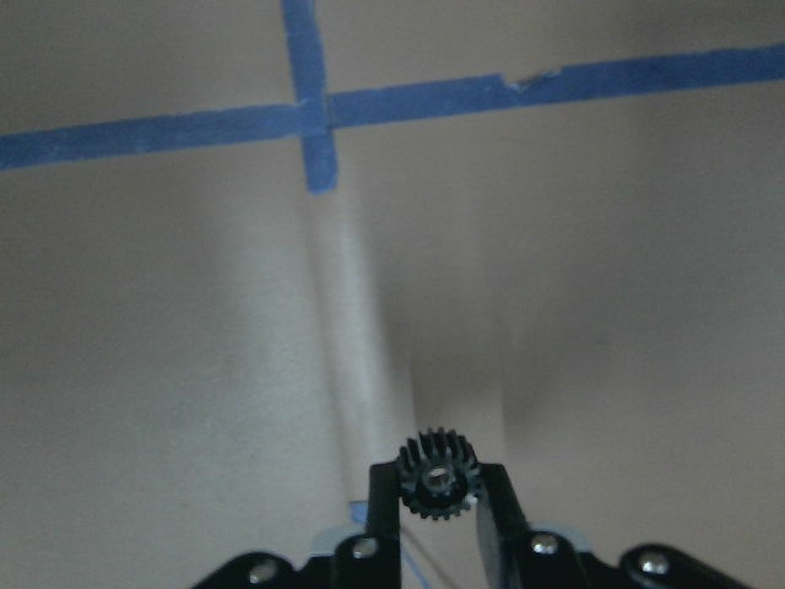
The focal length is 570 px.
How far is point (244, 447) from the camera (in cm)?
18.6
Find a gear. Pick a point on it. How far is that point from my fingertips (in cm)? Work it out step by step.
Where the fingertips would meet: pixel (436, 500), depth ≈ 16.0 cm
Gear: pixel (437, 463), depth ≈ 14.6 cm
Forward = object depth − fingertip depth = 14.6 − 16.0 = -1.4 cm
Right of the fingertips ≈ -0.1 cm
Down from the fingertips ≈ -1.4 cm
Total distance = √(forward² + right² + down²) = √((-1.4)² + (-0.1)² + (-1.4)²) = 2.0 cm
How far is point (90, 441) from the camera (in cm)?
18.7
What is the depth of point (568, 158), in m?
0.17
